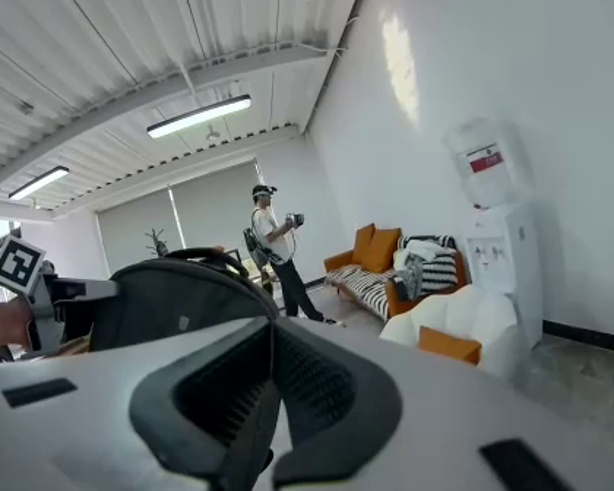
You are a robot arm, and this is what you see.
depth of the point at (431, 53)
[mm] 1017
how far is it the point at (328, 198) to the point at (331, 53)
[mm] 2314
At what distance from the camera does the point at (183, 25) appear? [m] 1.017
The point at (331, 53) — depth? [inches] 69.2
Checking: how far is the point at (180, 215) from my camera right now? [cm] 348.6
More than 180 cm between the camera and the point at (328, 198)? yes
